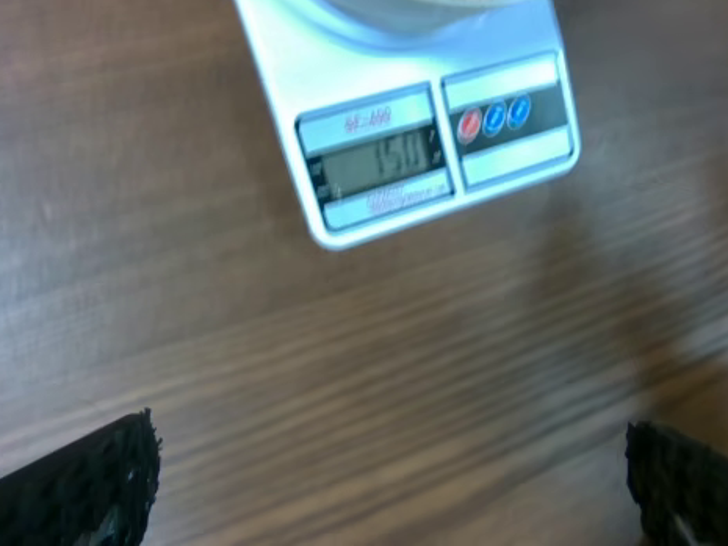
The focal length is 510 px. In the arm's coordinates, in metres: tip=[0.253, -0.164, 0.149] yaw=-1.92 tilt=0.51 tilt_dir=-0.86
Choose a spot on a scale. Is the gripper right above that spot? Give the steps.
Scale: pixel (426, 121)
Spot straight below the gripper: (317, 328)
Gap right in the image: about 0.050 m
Gap up in the image: about 0.100 m
Image right, in the arm's axes = (cos(yaw), sin(yaw)) = (cos(-1.92), sin(-1.92)) = (-0.342, -0.940)
Image up, in the arm's axes = (-sin(yaw), cos(yaw)) = (0.940, -0.342)
Move = gap right * image right + gap up * image up = 0.050 * (-0.342, -0.940) + 0.100 * (0.940, -0.342) = (0.077, -0.081) m
Target = tip + move = (0.253, -0.164) + (0.077, -0.081) = (0.330, -0.245) m
Length of the move = sqrt(0.077^2 + (-0.081)^2) = 0.112 m
Lined up (within 0.02 m)? 0.112 >= 0.02, so no
